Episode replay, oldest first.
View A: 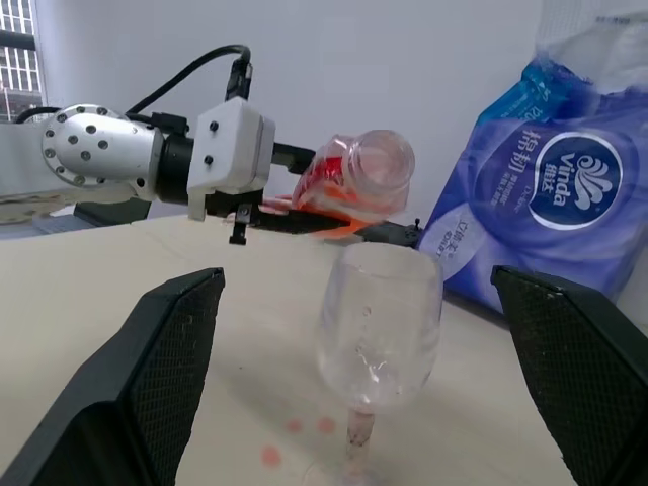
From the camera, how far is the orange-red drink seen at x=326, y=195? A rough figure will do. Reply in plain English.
Approximately 10 inches.

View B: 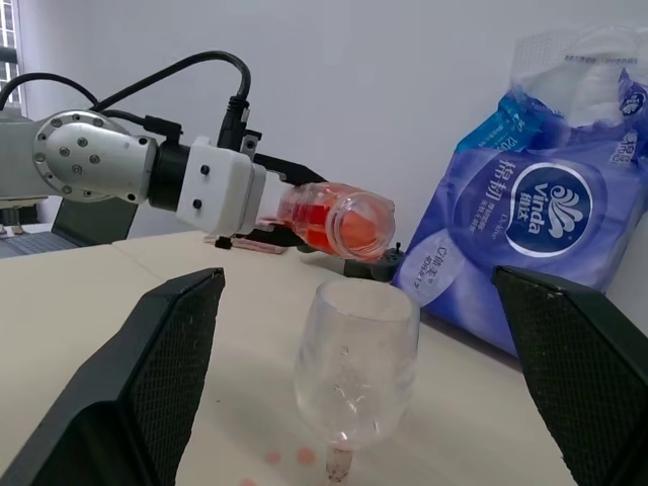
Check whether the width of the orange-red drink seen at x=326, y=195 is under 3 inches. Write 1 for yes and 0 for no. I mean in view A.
1

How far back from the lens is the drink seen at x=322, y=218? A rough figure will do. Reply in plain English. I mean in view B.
10 inches or so.

